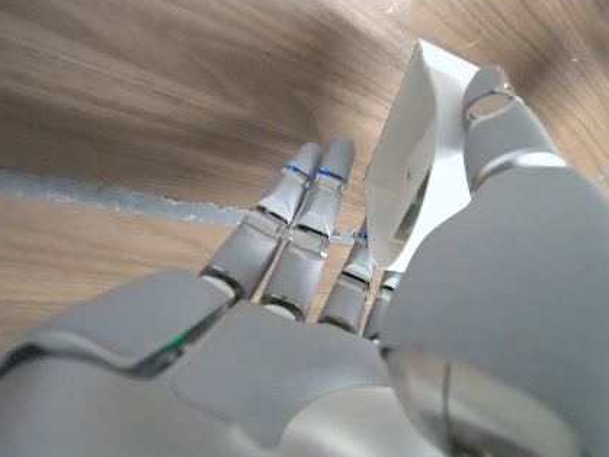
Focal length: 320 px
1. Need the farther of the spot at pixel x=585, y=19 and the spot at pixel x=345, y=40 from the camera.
spot at pixel x=585, y=19
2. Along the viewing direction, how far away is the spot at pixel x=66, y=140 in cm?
20.4
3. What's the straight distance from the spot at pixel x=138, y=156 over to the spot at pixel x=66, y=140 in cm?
3.3
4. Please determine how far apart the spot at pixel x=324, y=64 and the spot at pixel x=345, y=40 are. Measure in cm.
1.8
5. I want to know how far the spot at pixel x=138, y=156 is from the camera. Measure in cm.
21.9
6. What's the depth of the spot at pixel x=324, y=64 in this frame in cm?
21.3
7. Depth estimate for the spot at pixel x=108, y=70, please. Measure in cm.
18.8
